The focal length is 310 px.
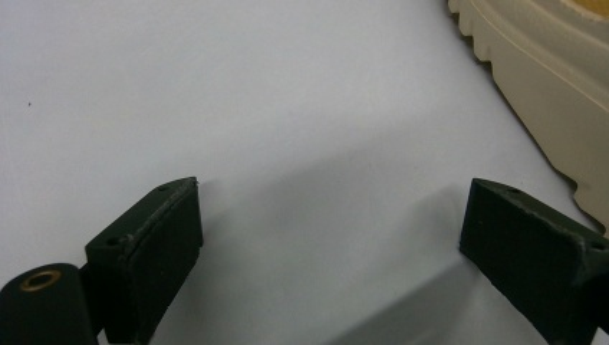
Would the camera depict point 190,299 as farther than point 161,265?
Yes

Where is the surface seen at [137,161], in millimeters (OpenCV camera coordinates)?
(-63, -4, 118)

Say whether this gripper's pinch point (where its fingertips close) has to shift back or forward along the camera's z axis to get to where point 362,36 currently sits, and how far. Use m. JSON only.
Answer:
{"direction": "forward", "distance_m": 0.034}

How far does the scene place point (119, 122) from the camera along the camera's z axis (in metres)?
0.13

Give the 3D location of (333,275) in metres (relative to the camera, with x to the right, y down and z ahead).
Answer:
(0.010, 0.033, 0.099)

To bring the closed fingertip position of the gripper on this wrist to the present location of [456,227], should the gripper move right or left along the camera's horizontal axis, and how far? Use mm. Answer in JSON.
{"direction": "right", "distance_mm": 42}

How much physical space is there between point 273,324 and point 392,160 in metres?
0.07

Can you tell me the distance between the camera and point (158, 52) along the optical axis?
0.14 metres

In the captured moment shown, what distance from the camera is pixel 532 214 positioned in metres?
0.07

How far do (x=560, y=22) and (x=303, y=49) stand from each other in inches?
3.72

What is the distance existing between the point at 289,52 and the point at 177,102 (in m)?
0.06

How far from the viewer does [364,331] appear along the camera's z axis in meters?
0.09

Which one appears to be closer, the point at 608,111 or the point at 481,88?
the point at 608,111

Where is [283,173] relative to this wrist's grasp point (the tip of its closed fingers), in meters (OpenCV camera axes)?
(-0.018, -0.006, 0.003)

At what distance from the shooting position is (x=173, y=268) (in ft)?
0.24

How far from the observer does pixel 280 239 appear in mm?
104

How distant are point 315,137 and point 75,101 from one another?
0.10 meters

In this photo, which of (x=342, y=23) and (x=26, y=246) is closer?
(x=26, y=246)

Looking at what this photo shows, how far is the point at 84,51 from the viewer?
0.473ft

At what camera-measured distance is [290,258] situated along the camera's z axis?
102 millimetres

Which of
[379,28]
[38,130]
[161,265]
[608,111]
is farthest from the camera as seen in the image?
[379,28]

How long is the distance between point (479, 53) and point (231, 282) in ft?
0.45

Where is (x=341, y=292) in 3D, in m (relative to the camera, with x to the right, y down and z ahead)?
(0.012, 0.038, 0.097)

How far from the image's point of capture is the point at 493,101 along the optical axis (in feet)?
0.42

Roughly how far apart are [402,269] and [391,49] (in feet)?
0.32

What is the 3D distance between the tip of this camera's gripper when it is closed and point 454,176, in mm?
46

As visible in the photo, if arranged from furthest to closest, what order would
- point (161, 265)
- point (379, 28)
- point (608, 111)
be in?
1. point (379, 28)
2. point (608, 111)
3. point (161, 265)
